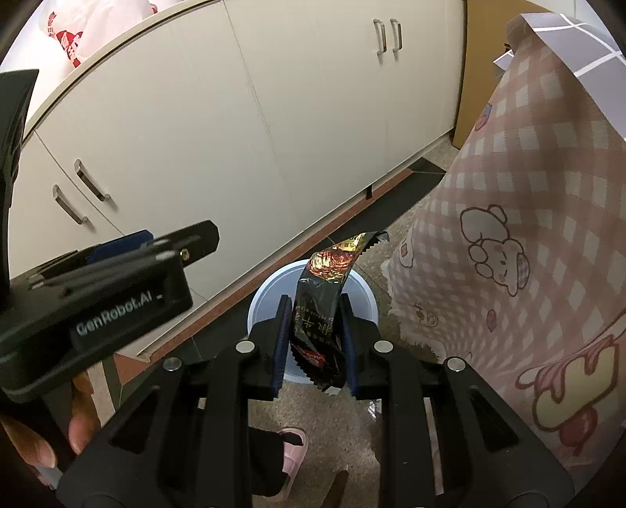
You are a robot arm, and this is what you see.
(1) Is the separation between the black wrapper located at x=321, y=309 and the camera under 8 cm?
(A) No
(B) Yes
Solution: A
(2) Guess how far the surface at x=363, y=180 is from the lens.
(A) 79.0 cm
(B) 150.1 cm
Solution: A
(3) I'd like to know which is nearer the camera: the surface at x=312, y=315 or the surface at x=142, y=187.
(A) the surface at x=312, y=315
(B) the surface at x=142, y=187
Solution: A
